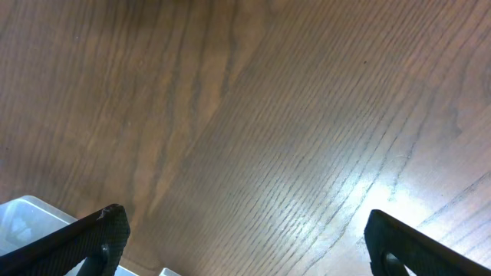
### What left-right shift would put the TCP in line with the container at (22,215)? Tell me briefly.
Roughly 23.5 cm to the left for the container at (22,215).

### Is the gripper going to be short of the container at (22,215) even after moving 30 cm in the direction it points? Yes or no?
No

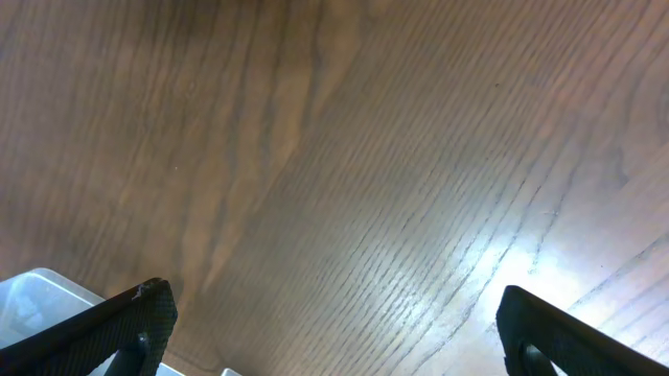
### What left-right shift would put the TCP in line with the container at (30,298)? Tell me briefly.
Roughly 23.6 cm to the left for the container at (30,298).

### Is the gripper going to be short of the container at (30,298) even after moving 20 cm in the direction it points? Yes or no?
No

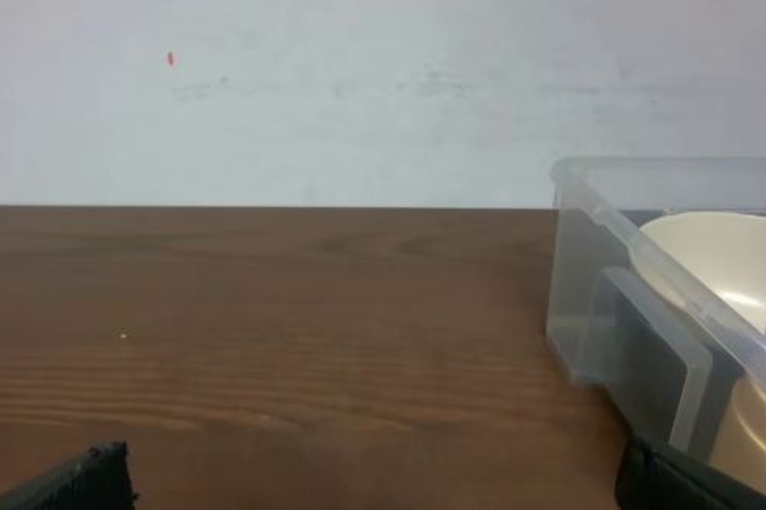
### What left-right shift would put the TCP in line with the cream bowl at (754,258)? Tell me briefly.
Roughly 27.4 cm to the right for the cream bowl at (754,258).

### Is the gripper going to be short of the cream bowl at (754,258) even after moving 20 cm in the direction it points? Yes or no?
Yes

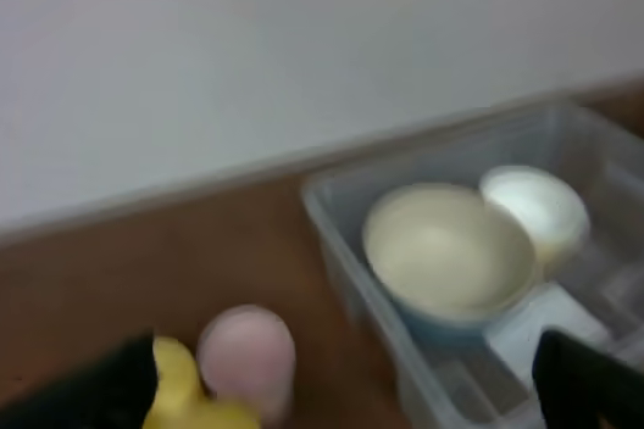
### What left-right shift would put the TCP in line with the yellow cup at (178,379)? Tell me briefly.
Roughly 12.8 cm to the left for the yellow cup at (178,379).

### Is the gripper going to be short of the pink cup at (246,355) even after moving 10 cm in the direction it points? Yes or no?
Yes

